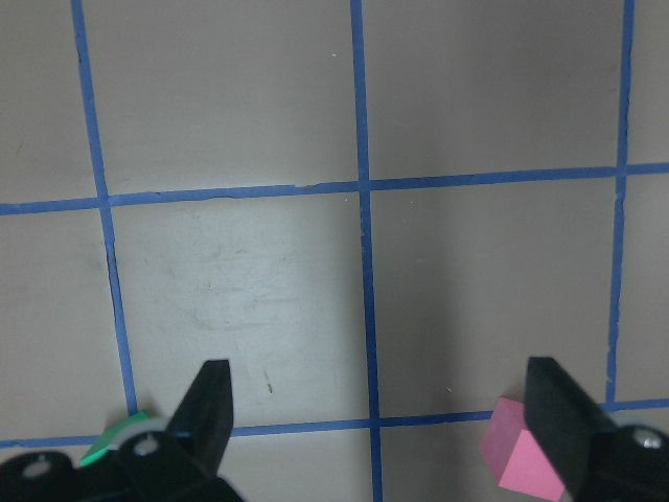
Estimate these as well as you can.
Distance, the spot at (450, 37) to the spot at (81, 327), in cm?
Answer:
43.3
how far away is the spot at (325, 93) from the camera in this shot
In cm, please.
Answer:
43.3
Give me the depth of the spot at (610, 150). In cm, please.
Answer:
44.8
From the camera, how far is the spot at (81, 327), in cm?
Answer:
46.7
